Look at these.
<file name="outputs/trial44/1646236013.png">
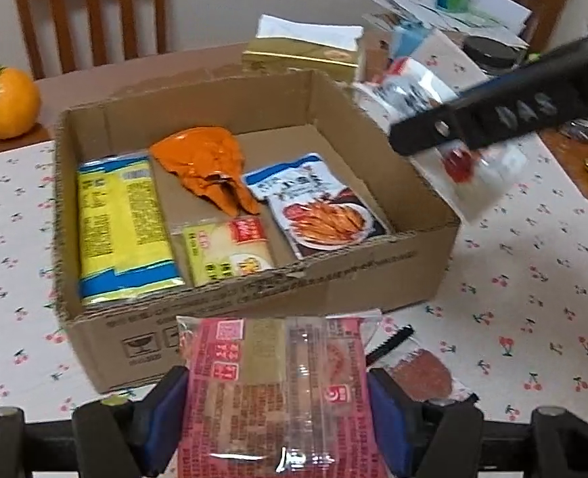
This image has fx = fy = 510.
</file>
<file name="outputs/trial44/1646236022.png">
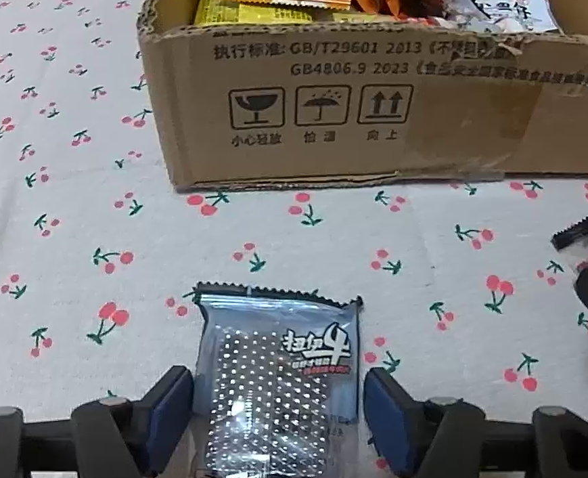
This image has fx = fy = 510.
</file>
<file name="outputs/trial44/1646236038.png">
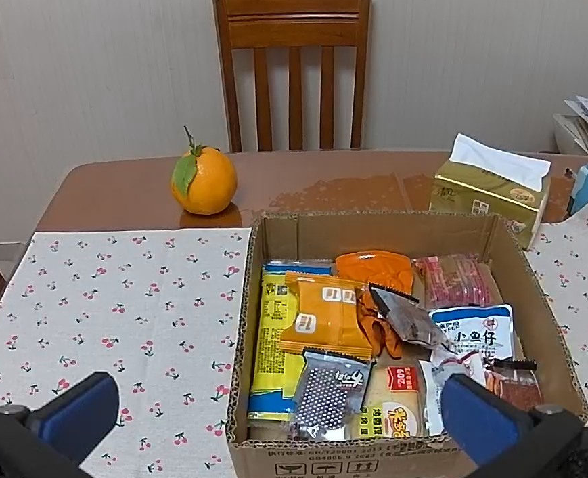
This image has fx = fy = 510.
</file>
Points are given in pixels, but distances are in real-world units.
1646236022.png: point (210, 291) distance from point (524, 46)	6 inches
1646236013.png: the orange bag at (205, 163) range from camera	16 inches
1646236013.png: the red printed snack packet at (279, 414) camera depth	5 inches
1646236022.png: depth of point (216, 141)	8 inches
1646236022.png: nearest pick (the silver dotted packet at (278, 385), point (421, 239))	the silver dotted packet at (278, 385)
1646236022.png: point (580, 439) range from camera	3 inches
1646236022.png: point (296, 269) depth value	8 inches
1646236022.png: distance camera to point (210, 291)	7 inches
